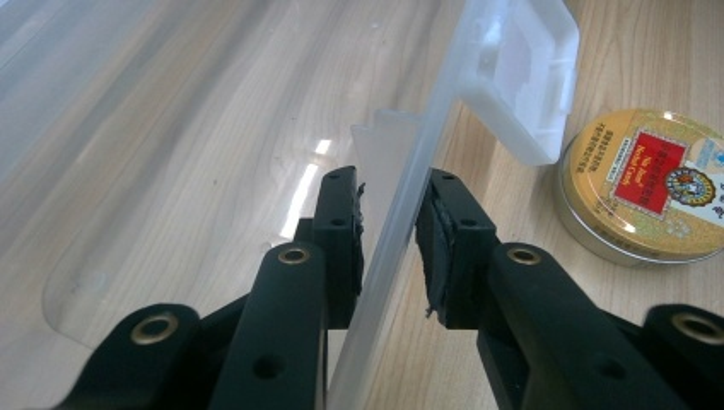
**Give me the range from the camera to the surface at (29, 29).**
Close to 284 mm.

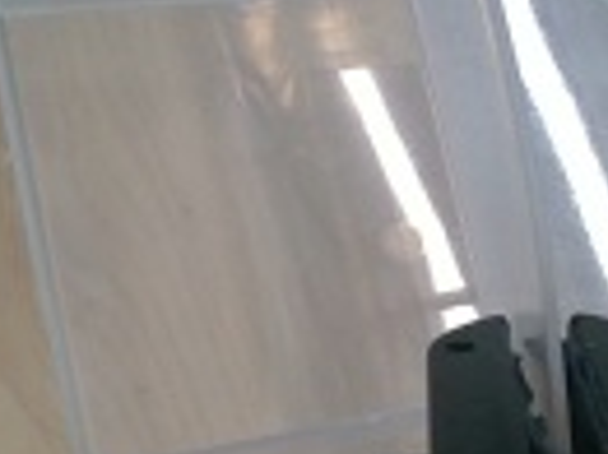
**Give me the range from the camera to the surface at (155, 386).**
Close to 288 mm.

